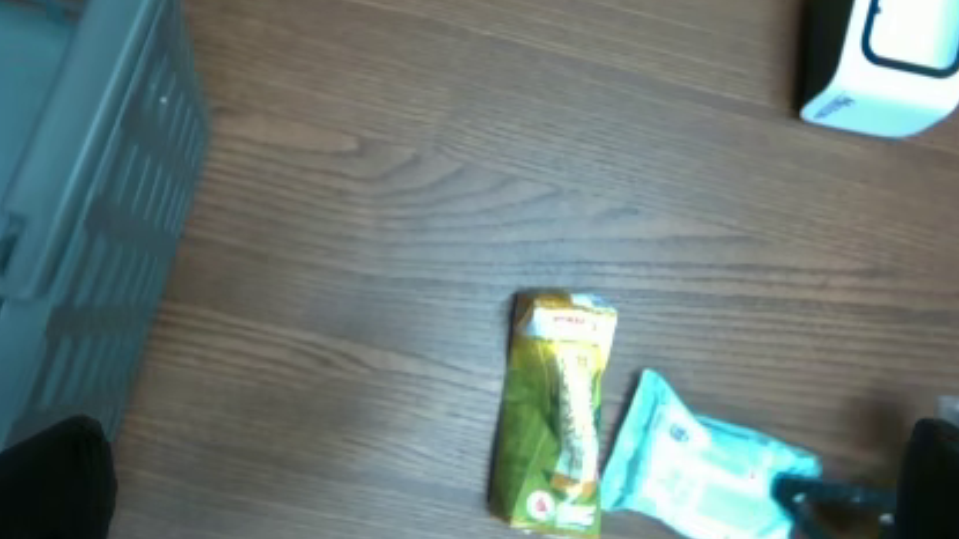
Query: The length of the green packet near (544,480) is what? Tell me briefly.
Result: Looks like 0.132m.
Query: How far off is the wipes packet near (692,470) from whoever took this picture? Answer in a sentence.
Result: The camera is 0.451m from the wipes packet near (692,470).
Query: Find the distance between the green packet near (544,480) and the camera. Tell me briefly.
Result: Somewhere near 0.415m.
